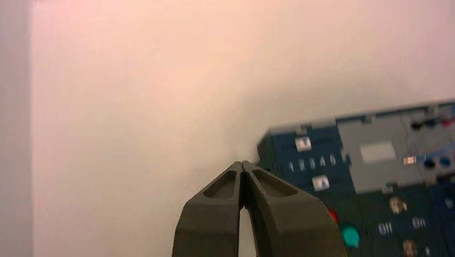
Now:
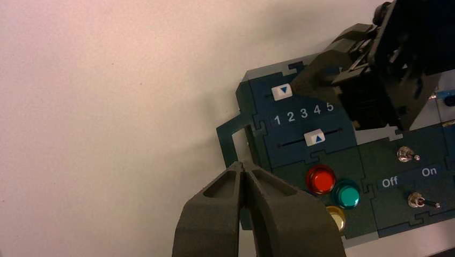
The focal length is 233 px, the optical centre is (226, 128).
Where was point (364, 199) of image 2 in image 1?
[364, 241]
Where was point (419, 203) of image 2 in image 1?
[413, 250]
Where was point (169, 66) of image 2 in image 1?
[208, 122]
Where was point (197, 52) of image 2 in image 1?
[230, 114]
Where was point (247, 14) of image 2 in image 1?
[270, 91]
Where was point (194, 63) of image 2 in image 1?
[227, 122]
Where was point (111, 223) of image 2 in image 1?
out of view
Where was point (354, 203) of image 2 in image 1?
[355, 244]
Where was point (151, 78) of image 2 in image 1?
[193, 130]
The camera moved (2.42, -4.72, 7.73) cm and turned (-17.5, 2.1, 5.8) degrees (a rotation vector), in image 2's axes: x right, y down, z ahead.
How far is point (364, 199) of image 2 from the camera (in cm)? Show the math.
In image 1: (364, 241)
Lens distortion: small
Without the rotation = (364, 241) rotated by (17.5, -2.1, -5.8) degrees = (348, 149)
Shift in y = 149 - 199 = -50 px
Pixels from centre = 149 - 128 = 21 px
Depth = (focal length * move down - pixels from centre * move ahead) / shift = (233 * (-4.72) - 21 * 7.73) / (-50) = (-1099.76 - 162.33) / (-50) = -1262.09 / (-50) = 25.2 cm
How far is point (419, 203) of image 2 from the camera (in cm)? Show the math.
In image 1: (413, 250)
Lens distortion: small
Without the rotation = (413, 250) rotated by (17.5, -2.1, -5.8) degrees = (390, 152)
Shift in y = 152 - 203 = -51 px
Pixels from centre = 152 - 128 = 24 px
Depth = (focal length * move down - pixels from centre * move ahead) / shift = (233 * (-4.72) - 24 * 7.73) / (-51) = (-1099.76 - 185.52) / (-51) = -1285.28 / (-51) = 25.2 cm
